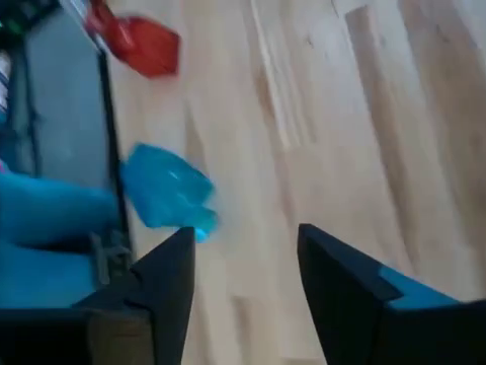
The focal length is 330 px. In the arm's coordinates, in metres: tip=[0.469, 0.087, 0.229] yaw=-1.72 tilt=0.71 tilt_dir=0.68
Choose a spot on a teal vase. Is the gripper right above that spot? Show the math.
Teal vase: at (169, 195)
Where the gripper would land: (360, 223)
Gap right in the picture ≈ -0.181 m
Gap up in the picture ≈ 0.029 m
Picture right, in the arm's axes = (cos(yaw), sin(yaw)) = (cos(-1.72), sin(-1.72)) = (-0.149, -0.989)
Picture up, in the arm's axes = (-sin(yaw), cos(yaw)) = (0.989, -0.149)
Move = gap right × picture right + gap up × picture up = -0.181 × (-0.149, -0.989) + 0.029 × (0.989, -0.149) = (0.056, 0.175) m
Goal = tip + move = (0.469, 0.087) + (0.056, 0.175) = (0.525, 0.262) m
Distance to move = √(0.056² + 0.175²) = 0.184 m
Lined up (within 0.02 m)? 0.184 ≥ 0.02, so no
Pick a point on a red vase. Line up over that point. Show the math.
Red vase: at (143, 46)
Where the gripper would land: (360, 223)
Gap right in the picture ≈ -0.211 m
Gap up in the picture ≈ 0.200 m
Picture right, in the arm's axes = (cos(yaw), sin(yaw)) = (cos(-1.72), sin(-1.72)) = (-0.149, -0.989)
Picture up, in the arm's axes = (-sin(yaw), cos(yaw)) = (0.989, -0.149)
Move = gap right × picture right + gap up × picture up = -0.211 × (-0.149, -0.989) + 0.200 × (0.989, -0.149) = (0.229, 0.179) m
Goal = tip + move = (0.469, 0.087) + (0.229, 0.179) = (0.698, 0.266) m
Distance to move = √(0.229² + 0.179²) = 0.291 m
Lined up before moving (within 0.02 m)? 0.291 ≥ 0.02, so no
